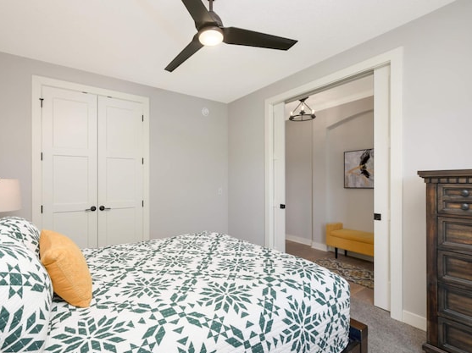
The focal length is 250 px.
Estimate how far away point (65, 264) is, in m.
1.150
